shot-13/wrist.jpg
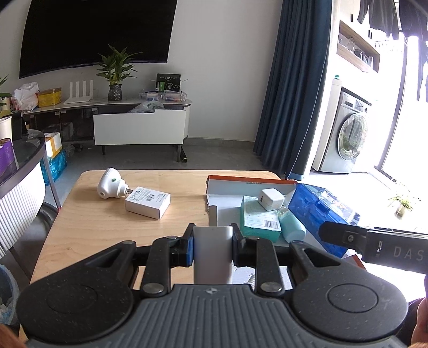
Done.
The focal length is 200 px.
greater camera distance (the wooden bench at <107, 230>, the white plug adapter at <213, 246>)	The wooden bench
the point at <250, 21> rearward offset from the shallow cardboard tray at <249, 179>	80.2 cm
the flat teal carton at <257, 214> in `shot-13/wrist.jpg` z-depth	36.3 cm
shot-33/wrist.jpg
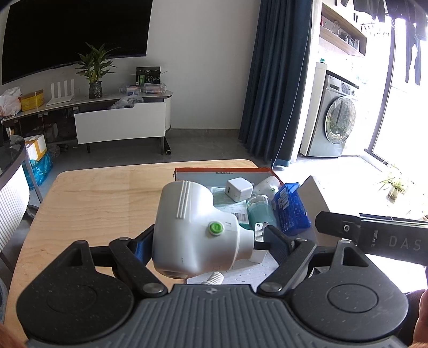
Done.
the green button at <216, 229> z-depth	12.7 cm
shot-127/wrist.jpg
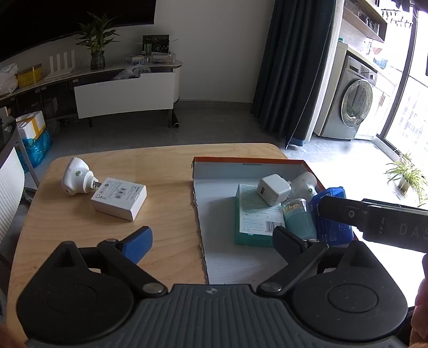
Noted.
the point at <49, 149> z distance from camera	97.5 cm
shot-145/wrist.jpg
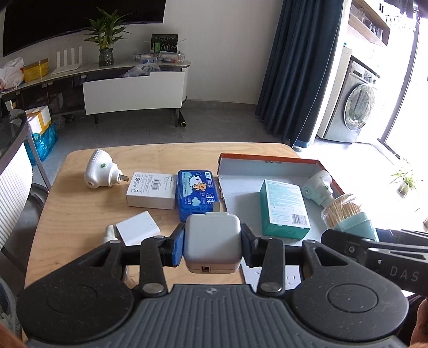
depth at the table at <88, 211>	27.2 cm
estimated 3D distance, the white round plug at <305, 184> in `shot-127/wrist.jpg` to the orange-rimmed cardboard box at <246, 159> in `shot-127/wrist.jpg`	11.5 cm
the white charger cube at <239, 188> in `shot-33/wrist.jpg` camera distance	31.7 cm
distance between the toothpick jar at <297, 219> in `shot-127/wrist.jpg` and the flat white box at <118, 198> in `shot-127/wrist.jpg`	26.6 cm
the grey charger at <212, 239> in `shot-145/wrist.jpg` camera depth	12.3 cm
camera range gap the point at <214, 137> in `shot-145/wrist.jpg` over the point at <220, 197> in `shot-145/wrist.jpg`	96.4 cm
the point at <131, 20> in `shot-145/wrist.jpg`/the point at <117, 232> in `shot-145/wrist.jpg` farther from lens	The point at <131, 20> in `shot-145/wrist.jpg`
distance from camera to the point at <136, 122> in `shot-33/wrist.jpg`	111.1 cm
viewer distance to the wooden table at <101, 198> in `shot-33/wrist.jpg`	36.3 cm
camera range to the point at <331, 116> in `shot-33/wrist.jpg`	156.3 cm
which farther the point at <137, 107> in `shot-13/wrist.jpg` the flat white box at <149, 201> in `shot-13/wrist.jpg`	The point at <137, 107> in `shot-13/wrist.jpg`
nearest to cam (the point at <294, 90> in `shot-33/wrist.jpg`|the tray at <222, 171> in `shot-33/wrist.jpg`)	The tray at <222, 171> in `shot-33/wrist.jpg`
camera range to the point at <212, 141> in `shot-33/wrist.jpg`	174.5 cm
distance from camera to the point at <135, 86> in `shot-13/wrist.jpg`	137.3 cm
